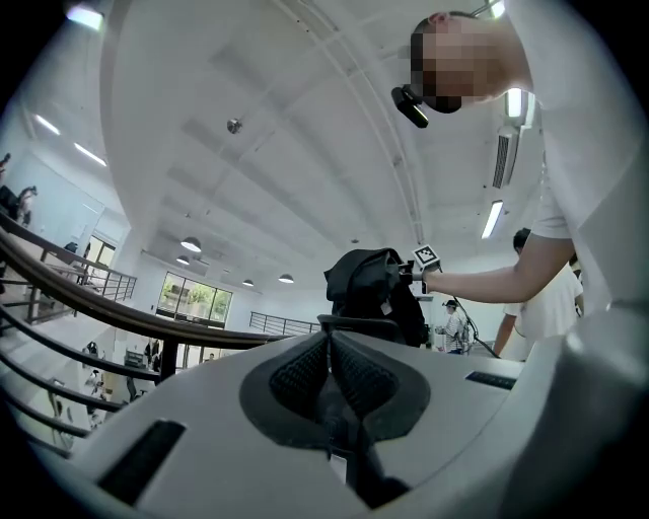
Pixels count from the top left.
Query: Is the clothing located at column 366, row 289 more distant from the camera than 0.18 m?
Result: yep
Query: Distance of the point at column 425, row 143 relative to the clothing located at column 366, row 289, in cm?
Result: About 261.3 cm, straight-line.
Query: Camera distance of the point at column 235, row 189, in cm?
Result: The camera is 318.3 cm from the point at column 235, row 189.
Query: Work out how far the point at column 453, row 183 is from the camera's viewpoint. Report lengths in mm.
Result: That's 2181 mm.
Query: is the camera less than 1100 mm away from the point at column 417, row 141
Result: nope
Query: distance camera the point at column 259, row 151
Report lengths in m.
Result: 2.333 m.
